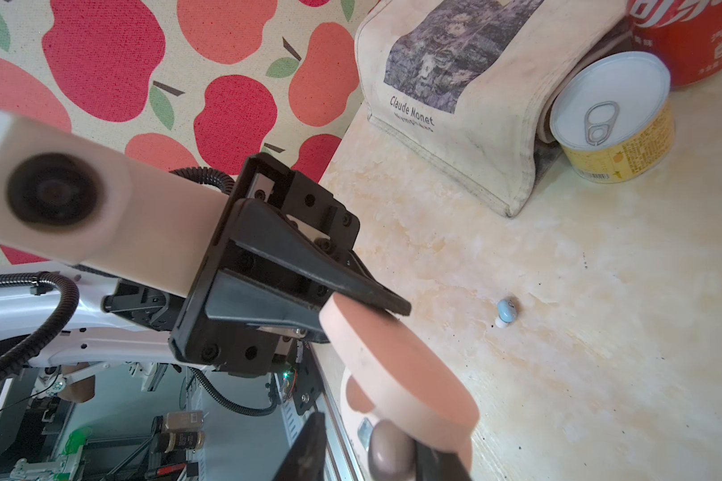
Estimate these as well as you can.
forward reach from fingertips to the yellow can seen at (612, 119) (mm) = 186
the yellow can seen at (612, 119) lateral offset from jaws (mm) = right: 185
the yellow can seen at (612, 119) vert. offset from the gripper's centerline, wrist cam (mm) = up: 74
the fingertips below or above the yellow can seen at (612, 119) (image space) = below
